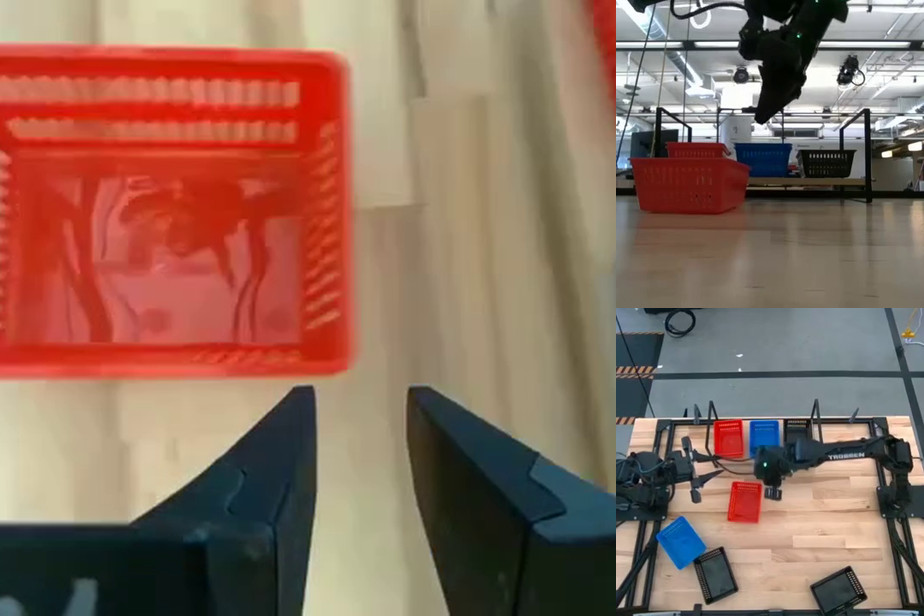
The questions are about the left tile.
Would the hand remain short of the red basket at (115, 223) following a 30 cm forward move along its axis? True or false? false
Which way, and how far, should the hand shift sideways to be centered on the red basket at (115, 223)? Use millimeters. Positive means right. -97
